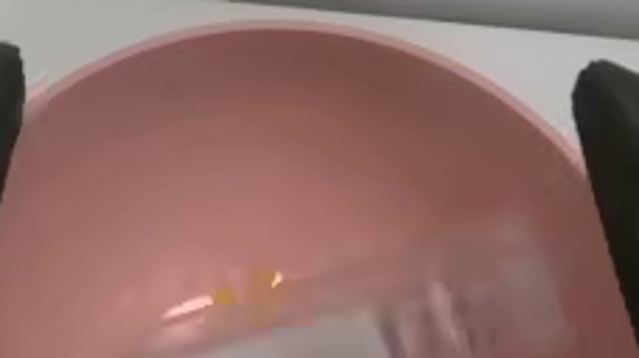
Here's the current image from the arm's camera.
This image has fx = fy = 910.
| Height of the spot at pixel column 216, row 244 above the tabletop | 2.1 cm |
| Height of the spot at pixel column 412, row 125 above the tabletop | 5.7 cm |
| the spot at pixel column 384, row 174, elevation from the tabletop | 4.3 cm |
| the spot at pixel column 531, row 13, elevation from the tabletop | 0.0 cm |
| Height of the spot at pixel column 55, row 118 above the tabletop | 7.0 cm |
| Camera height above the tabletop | 24.1 cm |
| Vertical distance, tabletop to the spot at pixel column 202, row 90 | 5.9 cm |
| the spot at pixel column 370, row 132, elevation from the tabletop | 5.1 cm |
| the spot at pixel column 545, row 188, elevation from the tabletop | 6.5 cm |
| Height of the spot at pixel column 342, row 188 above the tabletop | 3.6 cm |
